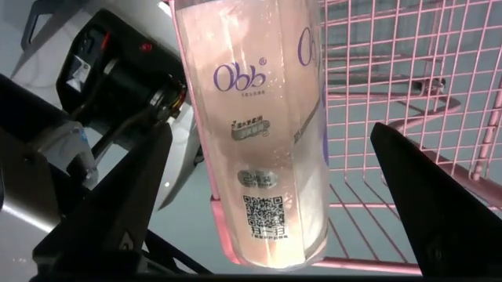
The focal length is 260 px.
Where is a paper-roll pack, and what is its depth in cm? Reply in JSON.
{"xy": [248, 40], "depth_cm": 13.2}
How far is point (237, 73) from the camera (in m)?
0.140
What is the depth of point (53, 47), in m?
0.693
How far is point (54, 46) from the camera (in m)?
0.692
